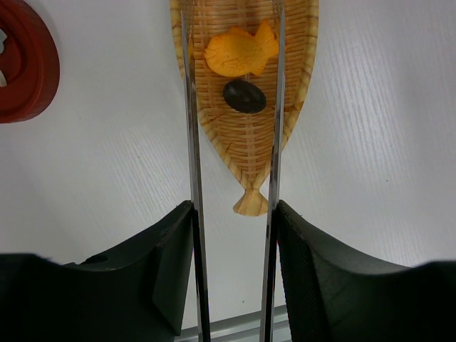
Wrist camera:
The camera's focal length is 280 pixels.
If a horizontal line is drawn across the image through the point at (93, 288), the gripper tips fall above it.
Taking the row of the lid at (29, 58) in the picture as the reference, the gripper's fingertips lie below it.
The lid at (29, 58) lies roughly 226 millimeters from the fingertips.
